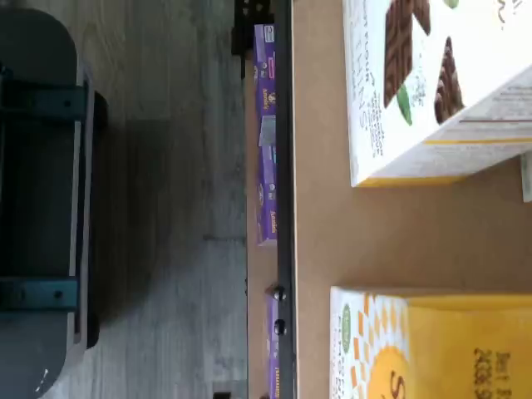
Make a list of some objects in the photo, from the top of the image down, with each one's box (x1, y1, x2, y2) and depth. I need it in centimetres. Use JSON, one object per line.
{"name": "yellow and white box", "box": [343, 0, 532, 186], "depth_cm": 15.4}
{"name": "dark gray plastic cart", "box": [0, 9, 106, 399], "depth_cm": 63.7}
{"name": "purple box", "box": [254, 25, 276, 146], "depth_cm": 76.1}
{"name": "purple box", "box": [257, 145, 278, 245], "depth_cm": 73.9}
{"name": "purple box", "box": [268, 295, 280, 399], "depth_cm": 70.7}

